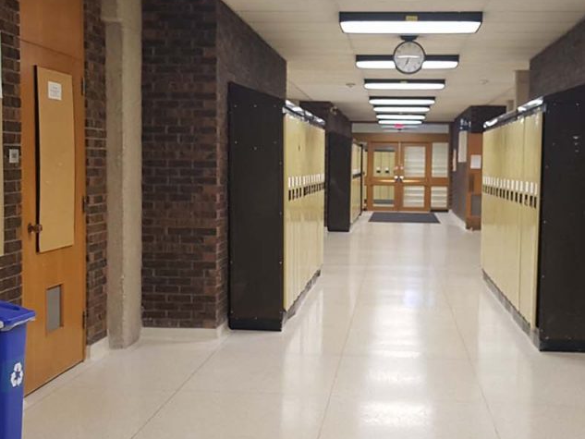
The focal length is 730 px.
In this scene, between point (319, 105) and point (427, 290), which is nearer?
point (427, 290)

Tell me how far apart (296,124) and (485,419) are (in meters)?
3.62

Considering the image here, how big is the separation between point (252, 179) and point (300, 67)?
4.07m

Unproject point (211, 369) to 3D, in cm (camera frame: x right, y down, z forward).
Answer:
(-56, 105, 524)

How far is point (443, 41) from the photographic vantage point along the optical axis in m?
7.52

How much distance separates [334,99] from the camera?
14.6 metres

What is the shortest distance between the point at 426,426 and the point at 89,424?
1861 millimetres

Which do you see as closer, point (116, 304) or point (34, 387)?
point (34, 387)

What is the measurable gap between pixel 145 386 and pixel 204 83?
2.43 metres

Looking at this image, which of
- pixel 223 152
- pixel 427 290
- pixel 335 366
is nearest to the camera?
pixel 335 366

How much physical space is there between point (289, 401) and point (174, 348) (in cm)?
160

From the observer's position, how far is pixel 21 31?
448 cm

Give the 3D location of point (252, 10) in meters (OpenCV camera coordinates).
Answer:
(-0.33, -1.80, 6.39)

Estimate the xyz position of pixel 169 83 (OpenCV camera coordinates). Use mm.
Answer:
(-970, -1083, 5978)

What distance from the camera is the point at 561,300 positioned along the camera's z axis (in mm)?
5574

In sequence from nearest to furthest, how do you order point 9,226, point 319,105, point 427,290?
point 9,226 < point 427,290 < point 319,105

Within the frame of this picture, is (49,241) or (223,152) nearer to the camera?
(49,241)

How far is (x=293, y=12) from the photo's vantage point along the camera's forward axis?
6.40 meters

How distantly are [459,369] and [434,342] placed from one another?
80 centimetres

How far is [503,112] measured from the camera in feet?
51.7

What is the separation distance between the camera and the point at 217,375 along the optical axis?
5.07m

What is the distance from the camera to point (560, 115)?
553 centimetres

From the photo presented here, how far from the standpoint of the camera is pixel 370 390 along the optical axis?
4671 mm
